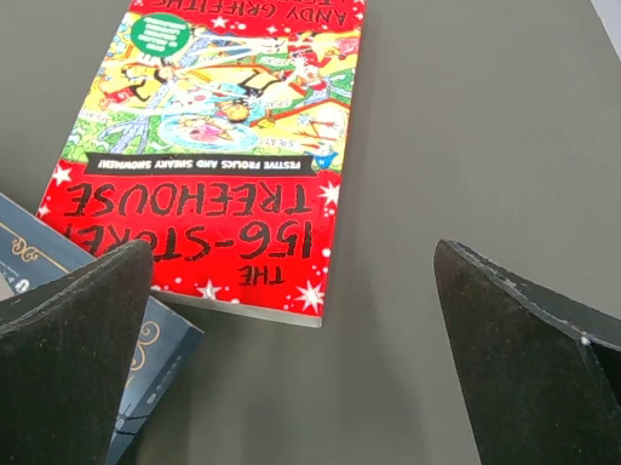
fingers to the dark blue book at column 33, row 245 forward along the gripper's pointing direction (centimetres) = 2.0
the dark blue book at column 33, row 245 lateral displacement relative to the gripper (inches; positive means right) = -4.0
